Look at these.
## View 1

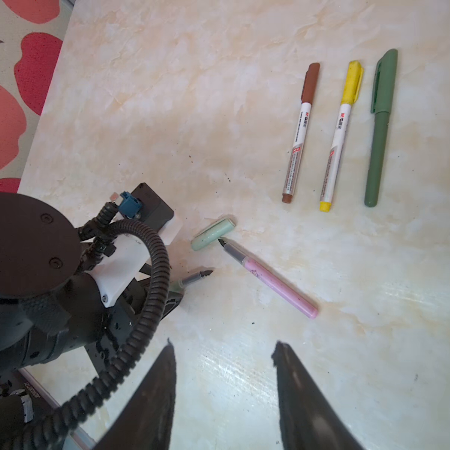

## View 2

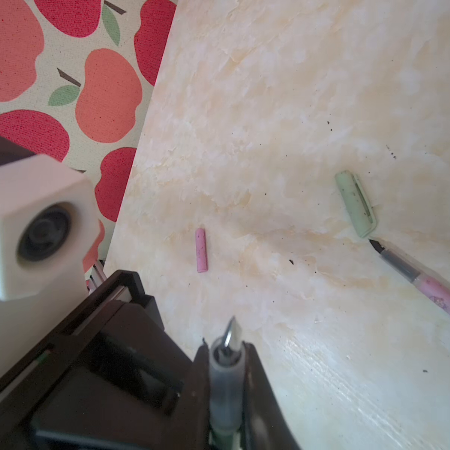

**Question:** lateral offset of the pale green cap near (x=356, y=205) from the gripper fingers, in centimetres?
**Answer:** 11.8 centimeters right.

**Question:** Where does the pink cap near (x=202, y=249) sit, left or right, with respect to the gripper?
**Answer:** Left.

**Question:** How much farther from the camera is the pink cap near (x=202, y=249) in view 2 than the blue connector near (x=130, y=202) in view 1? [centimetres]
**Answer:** 14.3 centimeters.

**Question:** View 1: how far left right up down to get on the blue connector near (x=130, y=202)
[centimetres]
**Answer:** 7.6 centimeters left and 0.2 centimeters up.

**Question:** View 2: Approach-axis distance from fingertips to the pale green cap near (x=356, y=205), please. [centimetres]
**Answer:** 13.7 centimeters.

